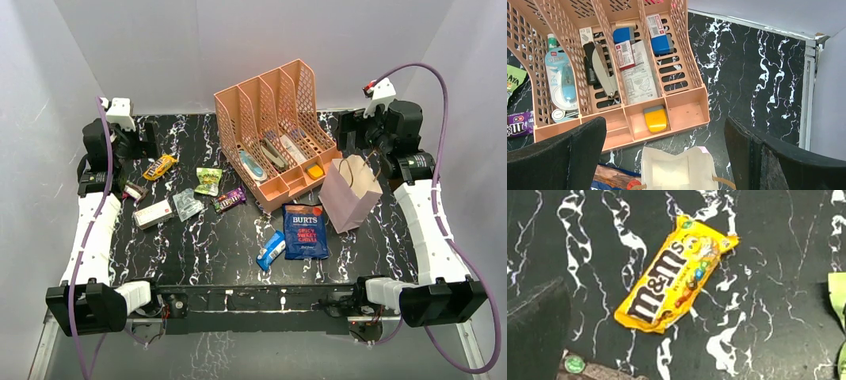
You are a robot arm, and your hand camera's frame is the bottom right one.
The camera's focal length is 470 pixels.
### What's the biggest dimension of the yellow packet seen at [676, 273]?
A) 8.2 inches
B) 4.5 inches
B

### The yellow packet seen at [676, 273]: how wide?
A) 2.0 inches
B) 4.4 inches
C) 9.5 inches
A

